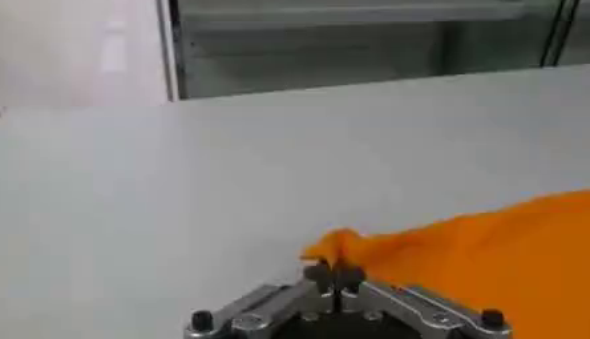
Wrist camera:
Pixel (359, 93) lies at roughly 45.1 cm from the camera.
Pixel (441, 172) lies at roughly 33.2 cm from the camera.
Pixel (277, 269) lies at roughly 24.4 cm from the camera.
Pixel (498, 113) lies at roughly 42.2 cm from the camera.
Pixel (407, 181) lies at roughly 32.0 cm from the camera.
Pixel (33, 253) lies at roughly 24.8 cm from the camera.
